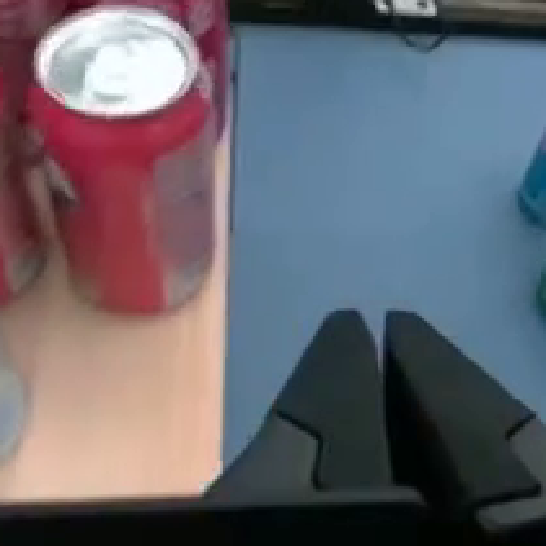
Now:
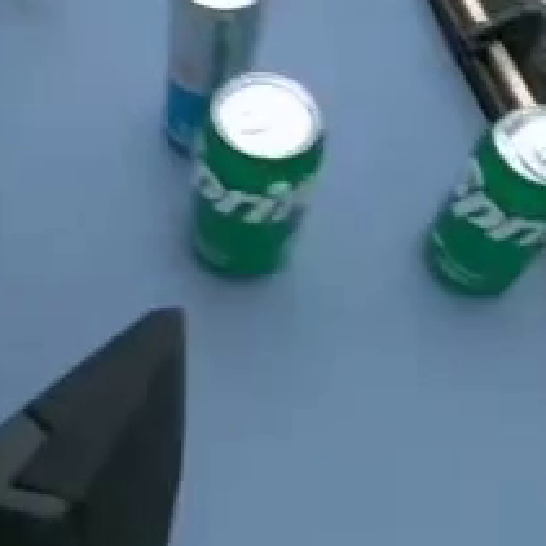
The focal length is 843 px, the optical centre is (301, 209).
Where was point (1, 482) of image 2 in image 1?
on the gripper
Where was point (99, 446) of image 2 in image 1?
on the gripper
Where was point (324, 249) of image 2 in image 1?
out of view
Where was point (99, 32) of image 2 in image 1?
[462, 103]
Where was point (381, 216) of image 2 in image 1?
out of view
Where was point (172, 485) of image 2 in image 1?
on the gripper
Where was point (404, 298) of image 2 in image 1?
out of view
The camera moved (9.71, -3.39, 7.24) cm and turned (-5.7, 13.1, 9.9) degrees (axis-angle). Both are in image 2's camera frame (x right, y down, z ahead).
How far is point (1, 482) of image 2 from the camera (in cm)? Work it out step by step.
In image 1: it moves with the camera, so can't triangulate
Depth by eye ≈ 6.2 cm
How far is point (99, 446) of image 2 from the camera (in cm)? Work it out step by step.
In image 1: it moves with the camera, so can't triangulate
Depth by eye ≈ 6.9 cm
